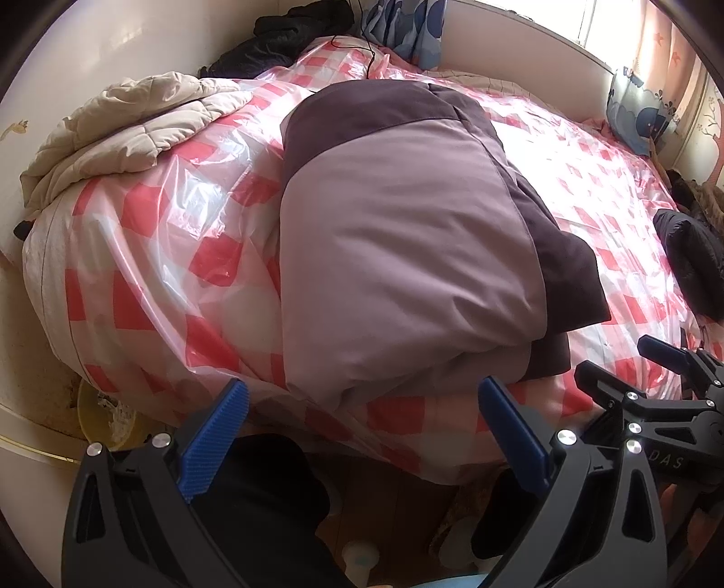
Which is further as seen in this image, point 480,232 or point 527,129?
point 527,129

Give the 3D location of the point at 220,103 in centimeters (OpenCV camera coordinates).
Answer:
(-21.4, -30.2, 29.8)

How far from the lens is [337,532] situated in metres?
0.488

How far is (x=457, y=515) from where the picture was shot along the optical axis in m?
0.466

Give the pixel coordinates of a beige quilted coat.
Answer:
[122,137]

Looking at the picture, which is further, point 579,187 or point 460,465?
point 579,187

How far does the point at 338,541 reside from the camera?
18.76 inches

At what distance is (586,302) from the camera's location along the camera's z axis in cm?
16.0

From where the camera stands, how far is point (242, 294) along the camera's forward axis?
259mm

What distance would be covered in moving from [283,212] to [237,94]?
0.335 metres

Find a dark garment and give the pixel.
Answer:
(693, 267)

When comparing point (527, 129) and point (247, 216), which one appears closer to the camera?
point (247, 216)

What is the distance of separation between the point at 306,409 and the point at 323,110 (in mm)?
319

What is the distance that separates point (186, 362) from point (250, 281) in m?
0.103

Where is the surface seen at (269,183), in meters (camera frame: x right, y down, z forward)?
(-0.126, -0.163, 0.340)

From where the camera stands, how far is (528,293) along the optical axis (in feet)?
0.526

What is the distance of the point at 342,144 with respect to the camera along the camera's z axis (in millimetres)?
207

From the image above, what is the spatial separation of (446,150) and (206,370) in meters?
0.278

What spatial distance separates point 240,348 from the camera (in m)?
0.247
